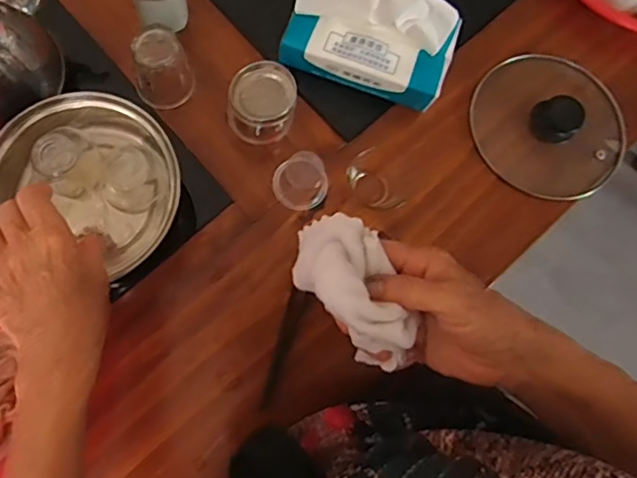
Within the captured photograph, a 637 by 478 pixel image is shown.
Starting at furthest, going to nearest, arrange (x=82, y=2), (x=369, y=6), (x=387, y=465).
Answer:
(x=82, y=2) > (x=369, y=6) > (x=387, y=465)

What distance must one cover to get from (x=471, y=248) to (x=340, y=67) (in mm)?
212

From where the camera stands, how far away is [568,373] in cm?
37.0

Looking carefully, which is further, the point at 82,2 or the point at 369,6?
the point at 82,2

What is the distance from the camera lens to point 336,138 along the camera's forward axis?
0.568m

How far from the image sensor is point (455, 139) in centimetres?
59.7

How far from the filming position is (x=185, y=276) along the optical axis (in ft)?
1.848

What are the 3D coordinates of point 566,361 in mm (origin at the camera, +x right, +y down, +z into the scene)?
(142, 68, 370)

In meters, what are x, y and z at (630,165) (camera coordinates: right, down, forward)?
(0.677, -0.172, 1.345)

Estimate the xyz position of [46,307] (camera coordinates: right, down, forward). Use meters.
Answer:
(-0.167, 0.041, 0.343)

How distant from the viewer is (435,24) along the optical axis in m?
0.519

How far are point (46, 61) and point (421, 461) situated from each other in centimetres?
45.5

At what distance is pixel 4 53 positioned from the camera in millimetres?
456

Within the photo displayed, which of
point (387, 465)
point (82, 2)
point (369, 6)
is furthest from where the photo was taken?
point (82, 2)

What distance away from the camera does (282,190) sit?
21.53 inches

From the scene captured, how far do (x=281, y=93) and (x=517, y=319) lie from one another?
276mm

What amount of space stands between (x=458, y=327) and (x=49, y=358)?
24.0 centimetres

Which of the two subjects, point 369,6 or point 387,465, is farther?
point 369,6

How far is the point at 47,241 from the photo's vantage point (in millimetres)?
349

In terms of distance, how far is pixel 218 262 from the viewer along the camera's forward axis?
54.6cm

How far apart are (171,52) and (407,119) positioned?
25.0 centimetres

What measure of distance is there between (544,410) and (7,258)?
1.133 feet
